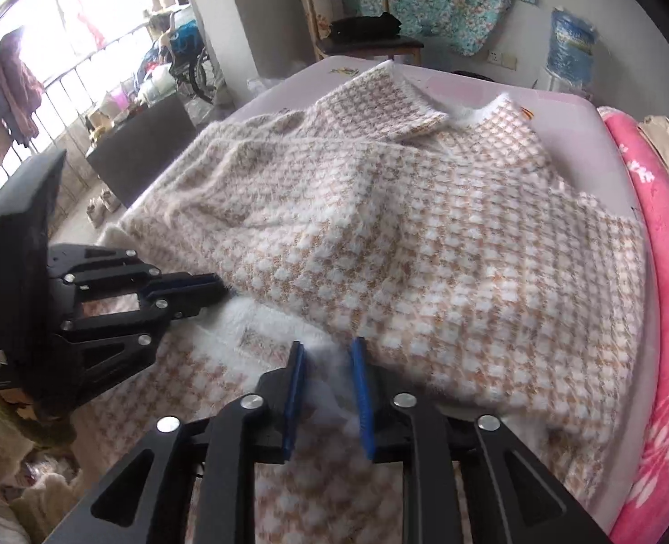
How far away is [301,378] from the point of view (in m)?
0.10

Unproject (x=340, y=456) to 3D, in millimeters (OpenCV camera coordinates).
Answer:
(3, 83, 106)

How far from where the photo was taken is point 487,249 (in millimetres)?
149

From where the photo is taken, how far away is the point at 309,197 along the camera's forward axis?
0.19 m

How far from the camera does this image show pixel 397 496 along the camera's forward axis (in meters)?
0.09

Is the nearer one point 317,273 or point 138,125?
point 317,273

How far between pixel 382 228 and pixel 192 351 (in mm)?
132

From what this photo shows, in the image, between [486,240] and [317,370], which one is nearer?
[317,370]

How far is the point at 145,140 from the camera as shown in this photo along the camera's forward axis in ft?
3.31

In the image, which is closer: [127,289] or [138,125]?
[127,289]

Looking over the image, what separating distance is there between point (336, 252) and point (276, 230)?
4.8 cm

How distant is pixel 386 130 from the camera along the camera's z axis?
0.818 ft

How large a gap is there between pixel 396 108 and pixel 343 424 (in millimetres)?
295

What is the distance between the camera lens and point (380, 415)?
72 mm

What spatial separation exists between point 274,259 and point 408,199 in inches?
3.74

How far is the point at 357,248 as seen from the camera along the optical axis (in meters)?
0.15

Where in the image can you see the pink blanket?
(661, 253)

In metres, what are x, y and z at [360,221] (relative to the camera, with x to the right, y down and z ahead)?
(0.015, -0.029, 0.157)
